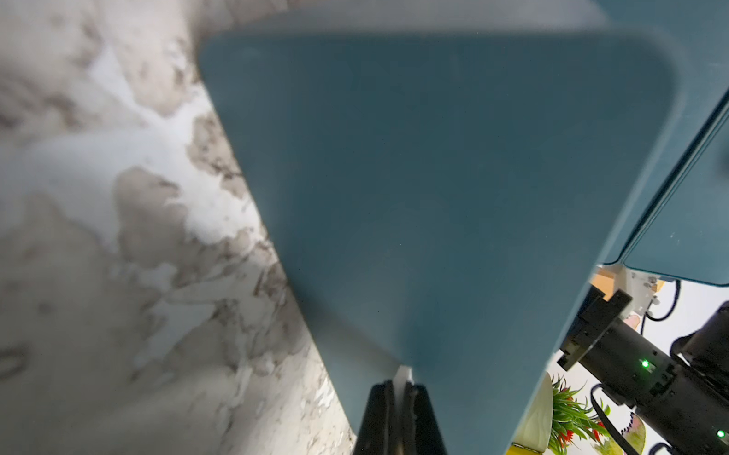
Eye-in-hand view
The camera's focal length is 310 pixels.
How do the small pale knob at 401,374 and the spot at pixel 199,408 compare, which is closer to the camera?
the spot at pixel 199,408
How do the spot at pixel 724,264 and the spot at pixel 47,332 compare, which is closer to the camera?
the spot at pixel 47,332
How do the spot at pixel 680,225 and the spot at pixel 109,309 compare, which is closer to the camera?
the spot at pixel 109,309
